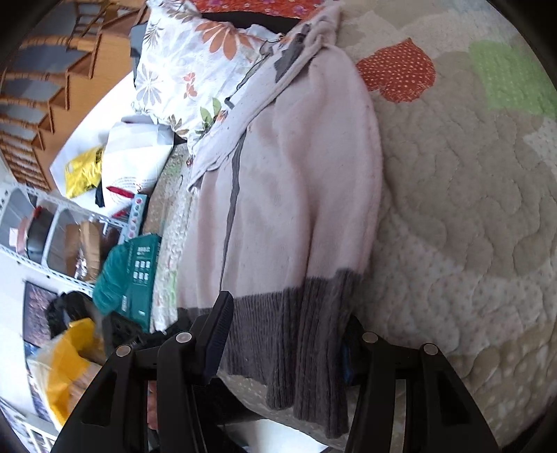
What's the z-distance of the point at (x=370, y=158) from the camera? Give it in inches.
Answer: 4 in
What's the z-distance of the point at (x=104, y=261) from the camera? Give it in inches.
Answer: 34 in
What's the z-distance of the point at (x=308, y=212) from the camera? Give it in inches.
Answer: 5 in
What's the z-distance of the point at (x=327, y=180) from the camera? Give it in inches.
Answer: 5 in
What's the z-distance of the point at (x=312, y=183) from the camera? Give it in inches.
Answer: 5 in
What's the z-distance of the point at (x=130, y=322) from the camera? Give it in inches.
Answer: 11 in
